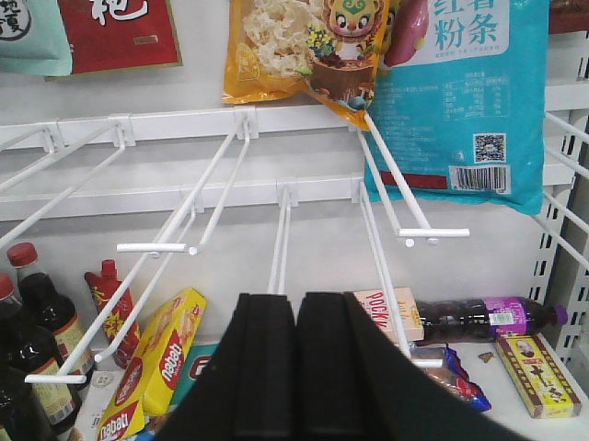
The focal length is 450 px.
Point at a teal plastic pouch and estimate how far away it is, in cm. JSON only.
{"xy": [456, 110], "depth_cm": 43.8}
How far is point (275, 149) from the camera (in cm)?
57.5
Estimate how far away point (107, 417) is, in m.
0.536
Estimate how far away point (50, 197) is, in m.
0.582
